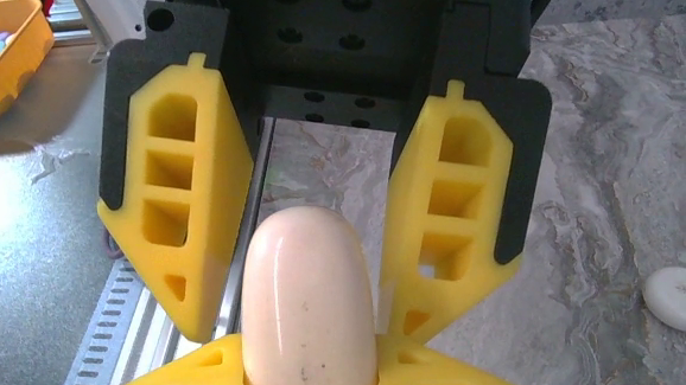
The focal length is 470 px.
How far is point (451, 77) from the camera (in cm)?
10.0
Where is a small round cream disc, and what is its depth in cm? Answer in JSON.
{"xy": [666, 284], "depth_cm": 34.0}
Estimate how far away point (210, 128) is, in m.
0.100
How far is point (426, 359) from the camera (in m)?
0.080
